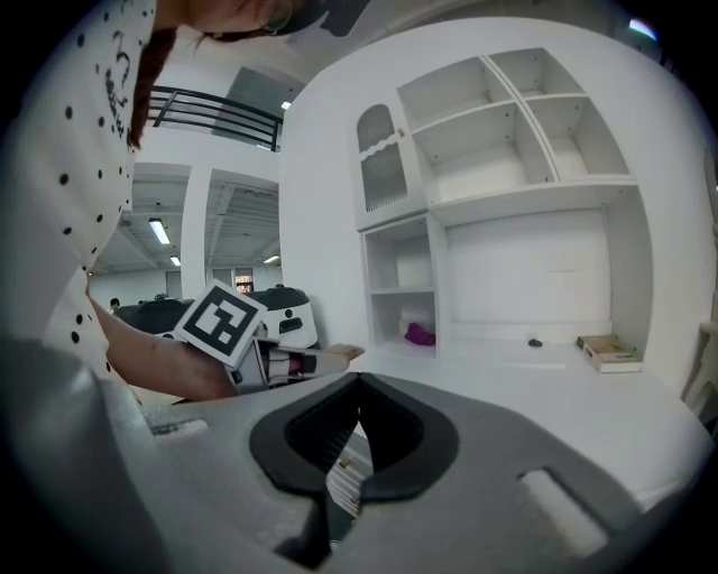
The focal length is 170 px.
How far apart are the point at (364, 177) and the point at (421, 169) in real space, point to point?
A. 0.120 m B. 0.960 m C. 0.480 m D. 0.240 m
D
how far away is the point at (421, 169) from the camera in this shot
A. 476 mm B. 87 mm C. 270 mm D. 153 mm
A
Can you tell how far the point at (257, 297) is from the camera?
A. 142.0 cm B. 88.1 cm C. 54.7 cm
B
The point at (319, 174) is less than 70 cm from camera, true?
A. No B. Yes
A
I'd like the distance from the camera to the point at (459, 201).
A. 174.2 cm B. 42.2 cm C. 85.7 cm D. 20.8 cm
B
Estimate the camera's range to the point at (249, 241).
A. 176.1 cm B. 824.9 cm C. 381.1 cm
C
